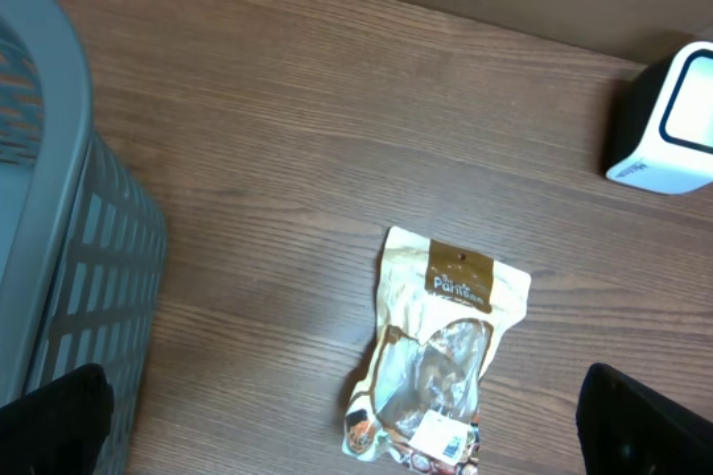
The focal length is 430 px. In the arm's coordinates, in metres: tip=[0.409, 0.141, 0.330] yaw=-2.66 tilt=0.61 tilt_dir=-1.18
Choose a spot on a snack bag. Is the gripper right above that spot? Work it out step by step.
Snack bag: at (450, 294)
Spot straight below the gripper: (301, 322)
Gap right in the image: about 0.142 m
Gap up in the image: about 0.027 m
Image right, in the arm's axes = (cos(yaw), sin(yaw)) = (cos(-2.66), sin(-2.66)) = (-0.886, -0.463)
Image up, in the arm's axes = (-sin(yaw), cos(yaw)) = (0.463, -0.886)
Move = gap right * image right + gap up * image up = 0.142 * (-0.886, -0.463) + 0.027 * (0.463, -0.886) = (-0.113, -0.090) m
New position = tip + move = (0.409, 0.141) + (-0.113, -0.090) = (0.296, 0.051) m
Distance to move = sqrt((-0.113)^2 + (-0.090)^2) = 0.144 m
Lined up (within 0.02 m)? 0.144 >= 0.02, so no
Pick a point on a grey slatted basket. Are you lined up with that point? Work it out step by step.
Grey slatted basket: at (32, 223)
Spot straight below the gripper: (301, 322)
Gap right in the image: about -0.101 m
Gap up in the image: about 0.047 m
Image right, in the arm's axes = (cos(yaw), sin(yaw)) = (cos(-2.66), sin(-2.66)) = (-0.886, -0.463)
Image up, in the arm's axes = (-sin(yaw), cos(yaw)) = (0.463, -0.886)
Move = gap right * image right + gap up * image up = -0.101 * (-0.886, -0.463) + 0.047 * (0.463, -0.886) = (0.111, 0.005) m
New position = tip + move = (0.409, 0.141) + (0.111, 0.005) = (0.520, 0.146) m
Distance to move = sqrt(0.111^2 + 0.005^2) = 0.111 m
Lined up (within 0.02 m)? 0.111 >= 0.02, so no
